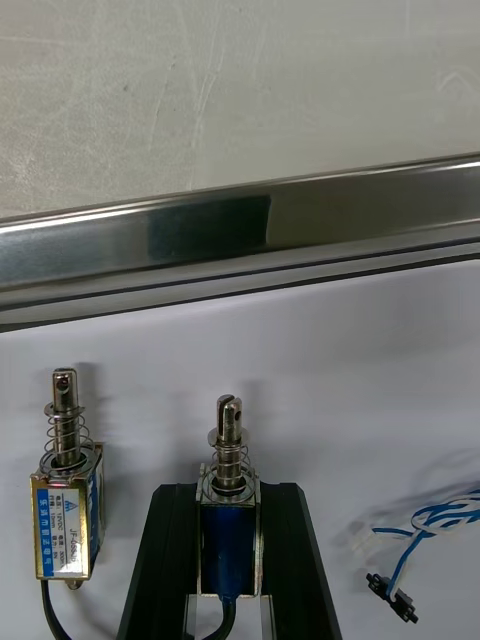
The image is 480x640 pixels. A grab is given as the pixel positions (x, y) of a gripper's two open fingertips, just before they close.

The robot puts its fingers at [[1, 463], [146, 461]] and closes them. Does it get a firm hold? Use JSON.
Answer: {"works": true}

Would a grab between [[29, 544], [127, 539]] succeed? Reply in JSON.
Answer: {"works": true}

